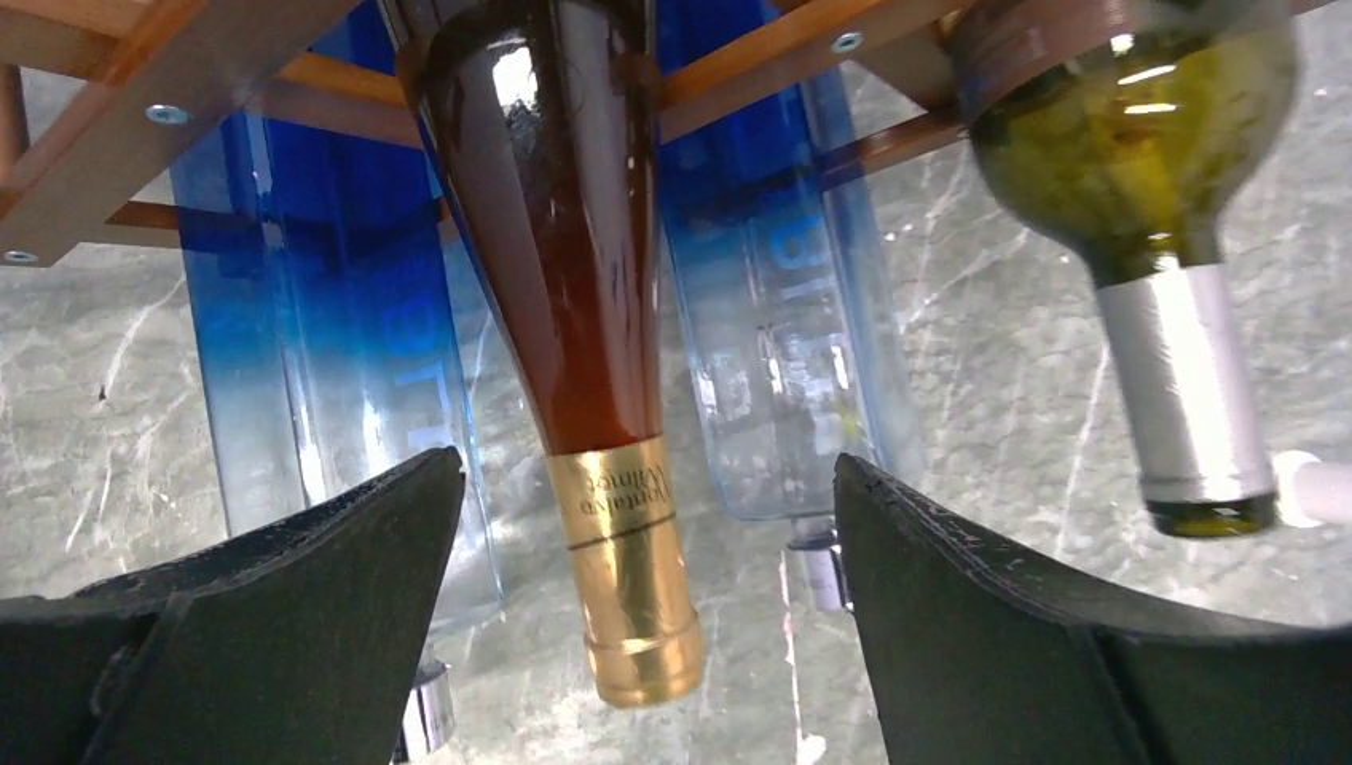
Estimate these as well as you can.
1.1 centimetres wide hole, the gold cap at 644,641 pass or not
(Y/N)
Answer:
N
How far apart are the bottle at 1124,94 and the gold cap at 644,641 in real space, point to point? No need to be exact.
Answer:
About 17 centimetres
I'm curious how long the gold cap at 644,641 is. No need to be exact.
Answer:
About 6 centimetres
